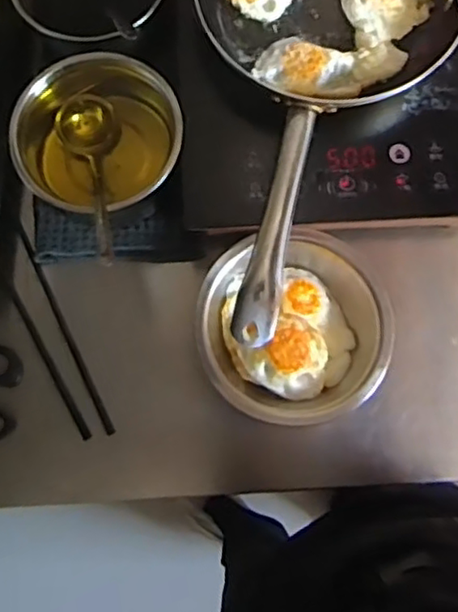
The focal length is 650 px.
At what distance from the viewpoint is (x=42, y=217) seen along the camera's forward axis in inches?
28.56

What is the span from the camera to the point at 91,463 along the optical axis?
0.70 meters

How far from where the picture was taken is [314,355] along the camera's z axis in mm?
675

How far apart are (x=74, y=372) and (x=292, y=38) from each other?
429mm

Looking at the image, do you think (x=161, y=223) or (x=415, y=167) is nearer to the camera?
(x=415, y=167)

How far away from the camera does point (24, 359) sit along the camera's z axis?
0.71 metres

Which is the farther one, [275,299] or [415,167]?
[415,167]

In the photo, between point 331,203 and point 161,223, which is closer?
point 331,203

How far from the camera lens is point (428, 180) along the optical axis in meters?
0.65

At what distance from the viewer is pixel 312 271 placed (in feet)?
2.35

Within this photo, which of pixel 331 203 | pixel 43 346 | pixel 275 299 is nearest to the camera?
pixel 275 299

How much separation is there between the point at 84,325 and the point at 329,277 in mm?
284

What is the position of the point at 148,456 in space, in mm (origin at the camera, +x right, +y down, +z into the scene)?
(-87, 160, 720)

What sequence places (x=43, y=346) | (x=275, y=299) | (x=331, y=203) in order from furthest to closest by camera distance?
(x=43, y=346) > (x=331, y=203) > (x=275, y=299)

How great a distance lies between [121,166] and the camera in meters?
0.72

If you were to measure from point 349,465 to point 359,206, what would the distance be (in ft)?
0.91

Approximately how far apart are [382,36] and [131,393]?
18.71 inches

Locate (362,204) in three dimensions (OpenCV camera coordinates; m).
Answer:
(0.134, -0.102, 0.647)

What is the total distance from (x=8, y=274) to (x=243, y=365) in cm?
28.4

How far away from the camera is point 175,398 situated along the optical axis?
0.80 m

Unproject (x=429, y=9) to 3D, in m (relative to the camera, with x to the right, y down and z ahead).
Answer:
(0.215, -0.317, 0.671)

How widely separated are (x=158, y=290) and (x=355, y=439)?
12.69 inches

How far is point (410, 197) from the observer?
0.65 meters
